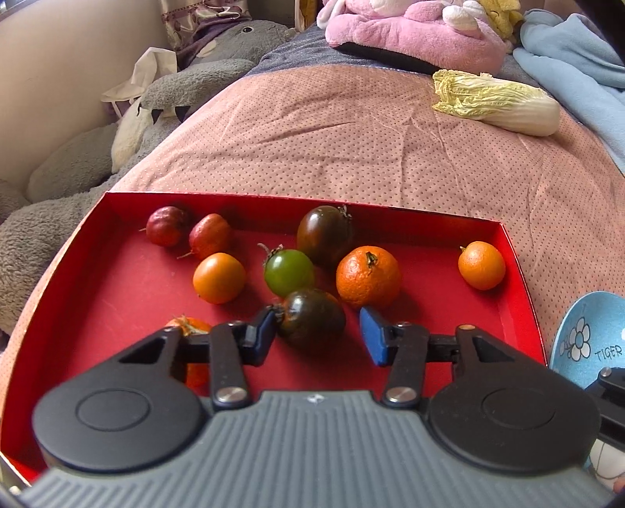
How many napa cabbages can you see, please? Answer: There is one napa cabbage.
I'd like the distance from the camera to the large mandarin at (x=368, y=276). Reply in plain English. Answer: About 16.3 cm from the camera.
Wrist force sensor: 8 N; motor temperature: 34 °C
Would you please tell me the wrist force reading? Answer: It is 8 N.
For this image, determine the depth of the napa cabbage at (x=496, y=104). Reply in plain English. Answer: Around 31.4 cm.
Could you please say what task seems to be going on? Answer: Picking up fruits or tomatoes.
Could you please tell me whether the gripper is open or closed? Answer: It is open.
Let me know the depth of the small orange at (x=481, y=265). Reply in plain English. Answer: Around 17.6 cm.
